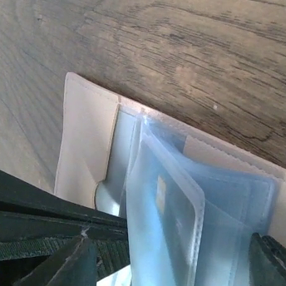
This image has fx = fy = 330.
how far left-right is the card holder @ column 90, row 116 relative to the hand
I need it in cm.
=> 4.3 cm left, approximately.
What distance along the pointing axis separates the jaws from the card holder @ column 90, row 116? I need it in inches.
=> About 3.4 in along the axis.
